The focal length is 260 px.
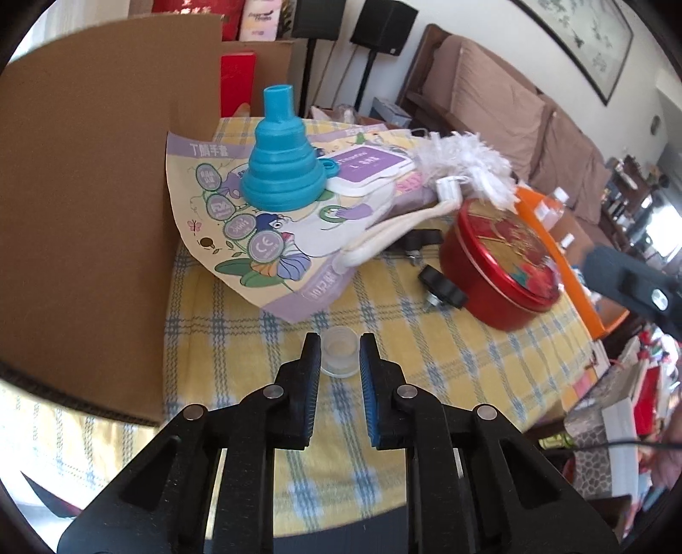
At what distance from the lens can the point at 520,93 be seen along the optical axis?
693 mm

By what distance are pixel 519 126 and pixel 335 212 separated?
1125 mm

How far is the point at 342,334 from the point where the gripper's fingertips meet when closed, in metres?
0.007

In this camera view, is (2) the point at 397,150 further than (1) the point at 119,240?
Yes

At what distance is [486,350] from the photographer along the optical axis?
0.517ft

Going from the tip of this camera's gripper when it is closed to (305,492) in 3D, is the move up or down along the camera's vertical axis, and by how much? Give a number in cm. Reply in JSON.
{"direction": "down", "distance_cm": 6.5}

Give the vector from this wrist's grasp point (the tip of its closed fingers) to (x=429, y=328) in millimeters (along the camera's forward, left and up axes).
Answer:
(30, -60, 0)

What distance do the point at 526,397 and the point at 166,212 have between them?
0.27 metres

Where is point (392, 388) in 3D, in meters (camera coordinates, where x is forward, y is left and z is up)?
(0.081, -0.019, -0.039)

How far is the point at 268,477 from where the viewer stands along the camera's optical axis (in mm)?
48

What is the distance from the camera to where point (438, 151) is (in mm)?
193

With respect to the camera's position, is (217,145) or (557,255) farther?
(557,255)

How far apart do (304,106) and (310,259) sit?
0.88 m

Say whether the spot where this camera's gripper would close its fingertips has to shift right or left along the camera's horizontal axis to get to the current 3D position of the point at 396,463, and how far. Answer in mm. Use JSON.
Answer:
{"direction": "right", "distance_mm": 30}

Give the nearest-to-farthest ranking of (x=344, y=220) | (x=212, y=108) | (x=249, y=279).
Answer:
(x=249, y=279) → (x=344, y=220) → (x=212, y=108)

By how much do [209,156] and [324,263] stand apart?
0.11m

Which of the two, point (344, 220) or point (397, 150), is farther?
point (397, 150)

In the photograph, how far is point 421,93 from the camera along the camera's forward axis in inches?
33.84

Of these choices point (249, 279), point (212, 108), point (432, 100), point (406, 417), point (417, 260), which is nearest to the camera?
point (406, 417)

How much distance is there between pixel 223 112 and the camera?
18.89 inches

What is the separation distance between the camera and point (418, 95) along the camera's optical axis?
2.701ft

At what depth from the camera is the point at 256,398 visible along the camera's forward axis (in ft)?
0.24

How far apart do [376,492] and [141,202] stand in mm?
174

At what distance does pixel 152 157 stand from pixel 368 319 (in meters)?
0.15

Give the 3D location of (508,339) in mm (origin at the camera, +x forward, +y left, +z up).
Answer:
(168, -134, -51)

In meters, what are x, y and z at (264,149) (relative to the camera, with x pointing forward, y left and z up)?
(0.137, 0.042, 0.073)

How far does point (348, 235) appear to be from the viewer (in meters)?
0.14
